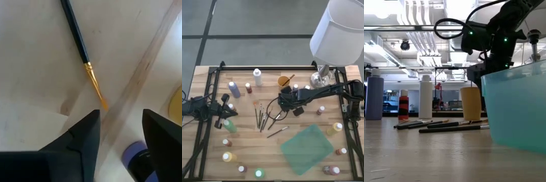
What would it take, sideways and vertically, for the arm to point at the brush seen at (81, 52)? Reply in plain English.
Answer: In the plane normal to the approach direction, the tool must move to align with the brush seen at (81, 52) by 30 mm to the left and 40 mm up.
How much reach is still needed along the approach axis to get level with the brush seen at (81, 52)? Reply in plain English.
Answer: Counting only the direction the gripper points, the brush seen at (81, 52) is ahead of the jaw tips by 17 mm.
